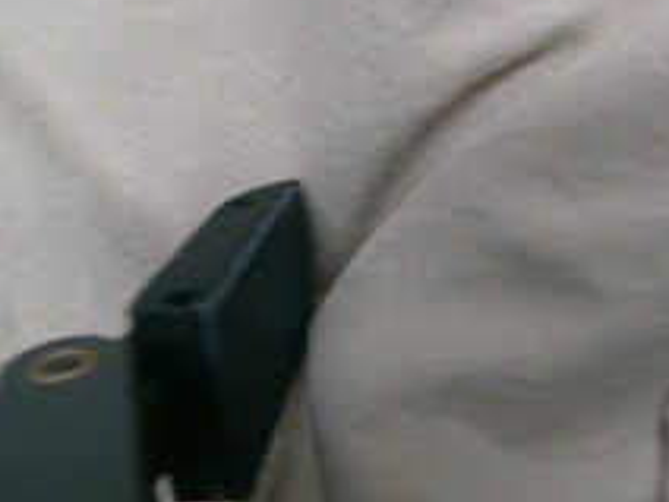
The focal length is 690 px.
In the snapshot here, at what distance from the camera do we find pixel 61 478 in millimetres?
63

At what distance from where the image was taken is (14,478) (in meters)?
0.063

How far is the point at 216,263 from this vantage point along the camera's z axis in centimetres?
8.4

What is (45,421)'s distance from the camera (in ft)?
0.229

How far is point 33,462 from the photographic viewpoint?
0.213 feet

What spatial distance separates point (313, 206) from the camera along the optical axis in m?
0.102

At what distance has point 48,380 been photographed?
2.97 inches

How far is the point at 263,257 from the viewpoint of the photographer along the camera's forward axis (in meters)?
0.089

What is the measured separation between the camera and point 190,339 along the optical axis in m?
0.077
